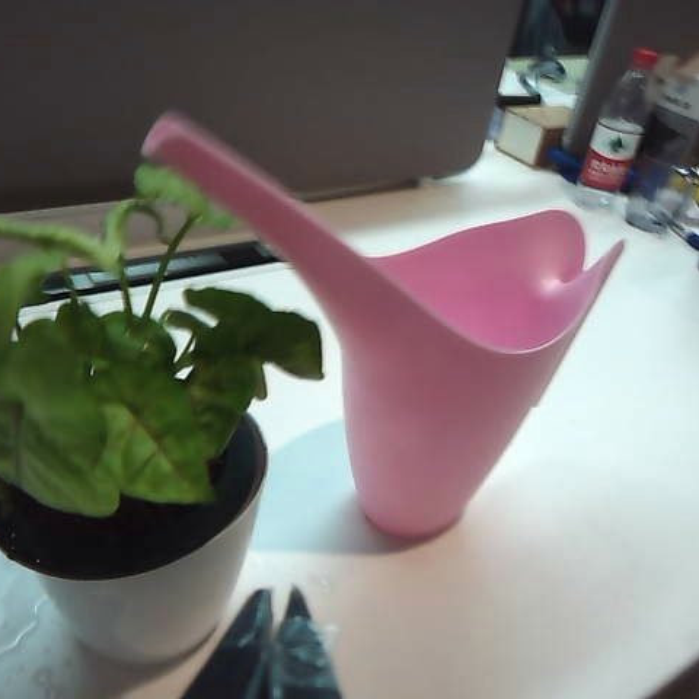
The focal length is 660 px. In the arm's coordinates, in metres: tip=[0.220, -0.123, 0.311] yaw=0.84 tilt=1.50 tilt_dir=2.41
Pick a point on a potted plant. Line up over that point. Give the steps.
Potted plant: at (120, 481)
Where the gripper would land: below the image
Error right in the image ≈ -0.064 m
Error up in the image ≈ 0.110 m
Image right, in the arm's axes = (cos(yaw), sin(yaw)) = (cos(0.84), sin(0.84)) = (0.667, 0.745)
Image up, in the arm's axes = (-sin(yaw), cos(yaw)) = (-0.745, 0.667)
Move = error right × image right + error up × image up = -0.064 × (0.667, 0.745) + 0.110 × (-0.745, 0.667) = (-0.125, 0.026) m
Target = tip + move = (0.220, -0.123) + (-0.125, 0.026) = (0.095, -0.097) m
Length of the move = √((-0.125)² + 0.026²) = 0.128 m
Lined up to begin with (within 0.02 m)? 0.128 ≥ 0.02, so no
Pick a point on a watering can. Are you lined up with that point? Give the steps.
Watering can: at (440, 380)
Where the gripper would land: below the image
Error right in the image ≈ 0.062 m
Error up in the image ≈ 0.208 m
Image right, in the arm's axes = (cos(yaw), sin(yaw)) = (cos(0.84), sin(0.84)) = (0.667, 0.745)
Image up, in the arm's axes = (-sin(yaw), cos(yaw)) = (-0.745, 0.667)
Move = error right × image right + error up × image up = 0.062 × (0.667, 0.745) + 0.208 × (-0.745, 0.667) = (-0.114, 0.185) m
Target = tip + move = (0.220, -0.123) + (-0.114, 0.185) = (0.106, 0.062) m
Length of the move = √((-0.114)² + 0.185²) = 0.217 m
Lined up (within 0.02 m)? 0.217 ≥ 0.02, so no
